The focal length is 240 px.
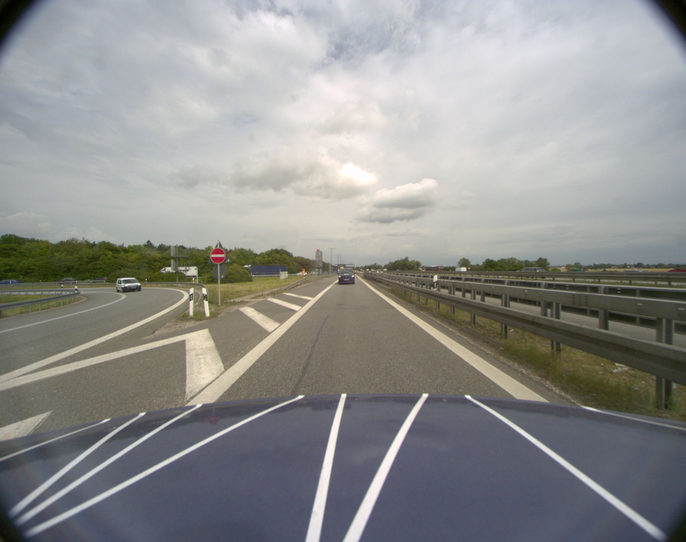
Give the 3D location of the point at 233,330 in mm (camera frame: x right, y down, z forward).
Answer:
(-3258, 1653, 7043)

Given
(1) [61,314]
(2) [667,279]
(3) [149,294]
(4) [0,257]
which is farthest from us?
(4) [0,257]

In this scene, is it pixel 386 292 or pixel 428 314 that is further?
pixel 386 292

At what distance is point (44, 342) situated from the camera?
6.73m

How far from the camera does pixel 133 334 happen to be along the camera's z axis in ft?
22.9

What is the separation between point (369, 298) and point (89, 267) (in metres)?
86.3

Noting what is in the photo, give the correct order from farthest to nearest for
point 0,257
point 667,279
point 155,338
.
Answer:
point 0,257 > point 667,279 > point 155,338

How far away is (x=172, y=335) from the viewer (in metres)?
6.80

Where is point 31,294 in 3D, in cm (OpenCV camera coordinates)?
(-4619, 310, 3557)

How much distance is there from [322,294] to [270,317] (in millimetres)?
8048

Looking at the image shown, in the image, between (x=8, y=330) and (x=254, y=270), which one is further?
(x=254, y=270)

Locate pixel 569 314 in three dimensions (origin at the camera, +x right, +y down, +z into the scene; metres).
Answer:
(3.20, 0.57, 3.43)

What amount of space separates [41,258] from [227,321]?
97.0 m

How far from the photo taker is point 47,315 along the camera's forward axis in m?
13.3

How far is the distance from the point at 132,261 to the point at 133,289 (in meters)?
52.9

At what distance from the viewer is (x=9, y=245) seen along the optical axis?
64.2m

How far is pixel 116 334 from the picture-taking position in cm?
714

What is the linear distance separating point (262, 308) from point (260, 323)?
3.34m

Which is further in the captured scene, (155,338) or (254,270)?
(254,270)

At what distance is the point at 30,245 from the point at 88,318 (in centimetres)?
10398

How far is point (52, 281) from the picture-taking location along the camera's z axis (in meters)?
53.5

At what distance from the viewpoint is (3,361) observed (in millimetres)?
5202

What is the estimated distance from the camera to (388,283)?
730 inches
